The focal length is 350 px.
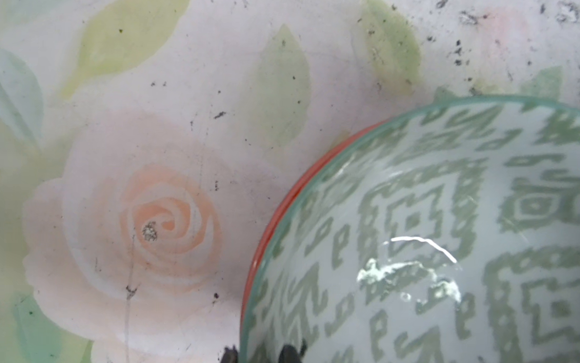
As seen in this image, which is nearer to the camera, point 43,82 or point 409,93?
point 43,82

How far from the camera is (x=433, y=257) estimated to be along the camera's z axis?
0.143 metres

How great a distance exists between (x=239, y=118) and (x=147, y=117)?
0.038 meters

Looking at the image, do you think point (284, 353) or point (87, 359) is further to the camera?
point (87, 359)

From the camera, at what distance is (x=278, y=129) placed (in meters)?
0.150

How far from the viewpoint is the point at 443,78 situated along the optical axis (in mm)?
161

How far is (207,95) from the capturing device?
145 mm

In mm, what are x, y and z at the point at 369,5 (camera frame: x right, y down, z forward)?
(34, -71, 154)

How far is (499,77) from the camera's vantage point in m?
0.166

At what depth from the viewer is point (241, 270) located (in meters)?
0.151

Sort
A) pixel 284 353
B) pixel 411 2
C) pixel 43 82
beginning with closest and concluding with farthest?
pixel 284 353 < pixel 43 82 < pixel 411 2

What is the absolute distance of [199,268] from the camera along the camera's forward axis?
14.8 centimetres

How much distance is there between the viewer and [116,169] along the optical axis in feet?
0.460

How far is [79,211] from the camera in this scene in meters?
0.139

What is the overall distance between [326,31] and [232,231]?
89 millimetres

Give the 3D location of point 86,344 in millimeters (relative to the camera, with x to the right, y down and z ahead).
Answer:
(-85, 63, 142)

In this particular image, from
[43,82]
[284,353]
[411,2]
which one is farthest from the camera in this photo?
[411,2]

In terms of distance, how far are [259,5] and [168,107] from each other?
0.055m

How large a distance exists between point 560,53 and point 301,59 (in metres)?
0.119

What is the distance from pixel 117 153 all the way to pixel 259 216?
2.50 inches

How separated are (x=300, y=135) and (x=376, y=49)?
0.048 meters

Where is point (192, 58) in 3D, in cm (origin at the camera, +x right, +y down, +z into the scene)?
(-4.1, -4.8, 14.3)

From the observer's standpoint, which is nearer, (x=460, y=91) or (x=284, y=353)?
(x=284, y=353)
